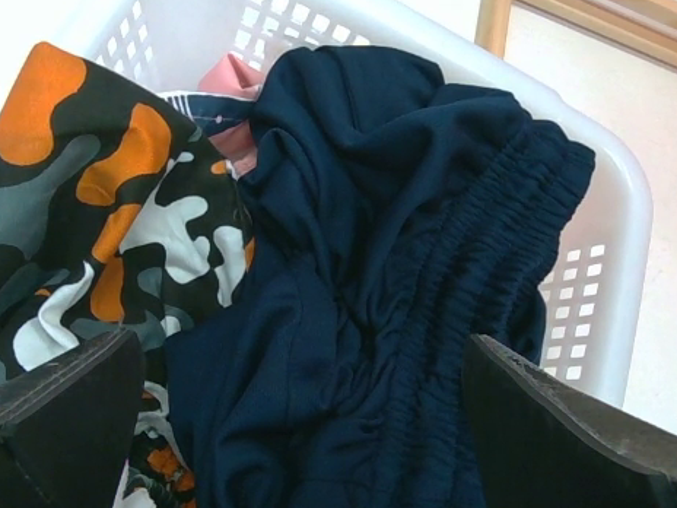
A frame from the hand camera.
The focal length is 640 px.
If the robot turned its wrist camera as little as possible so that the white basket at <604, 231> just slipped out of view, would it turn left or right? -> Left.
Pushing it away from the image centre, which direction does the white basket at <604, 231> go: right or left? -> Right.
